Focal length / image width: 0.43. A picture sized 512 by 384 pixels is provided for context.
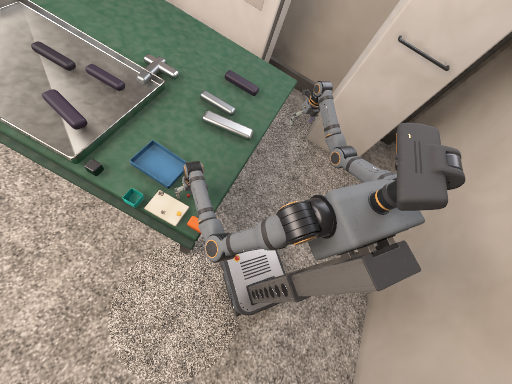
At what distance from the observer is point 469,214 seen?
1.62m

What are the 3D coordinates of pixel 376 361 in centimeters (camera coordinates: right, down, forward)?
(86.9, 122.3, 167.6)

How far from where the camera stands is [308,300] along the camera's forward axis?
1.93 metres

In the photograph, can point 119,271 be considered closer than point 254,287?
No

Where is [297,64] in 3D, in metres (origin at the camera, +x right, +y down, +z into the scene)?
(0.557, -1.712, 3.121)

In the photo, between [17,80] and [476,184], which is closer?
[17,80]

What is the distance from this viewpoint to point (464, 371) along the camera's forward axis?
1189 mm

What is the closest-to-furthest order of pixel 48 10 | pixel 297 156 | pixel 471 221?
1. pixel 48 10
2. pixel 471 221
3. pixel 297 156

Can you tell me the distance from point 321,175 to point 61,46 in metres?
2.27

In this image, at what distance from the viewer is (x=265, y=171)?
235.4cm

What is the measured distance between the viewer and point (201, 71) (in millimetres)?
1500

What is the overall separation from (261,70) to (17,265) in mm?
2079

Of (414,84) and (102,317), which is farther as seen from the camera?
(414,84)

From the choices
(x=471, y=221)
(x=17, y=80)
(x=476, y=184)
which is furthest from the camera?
(x=476, y=184)

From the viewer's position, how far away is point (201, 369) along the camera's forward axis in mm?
1535

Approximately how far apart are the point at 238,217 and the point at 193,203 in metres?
0.97

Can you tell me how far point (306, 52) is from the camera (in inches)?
116.39

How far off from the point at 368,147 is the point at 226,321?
2114 millimetres

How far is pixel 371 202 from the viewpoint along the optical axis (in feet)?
2.03

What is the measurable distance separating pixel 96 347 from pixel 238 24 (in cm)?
276.6

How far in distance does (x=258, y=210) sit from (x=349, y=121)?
1.26 metres

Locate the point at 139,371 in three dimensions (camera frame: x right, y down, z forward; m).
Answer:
(-0.724, 1.115, 1.444)

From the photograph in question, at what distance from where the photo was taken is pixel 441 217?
5.993ft
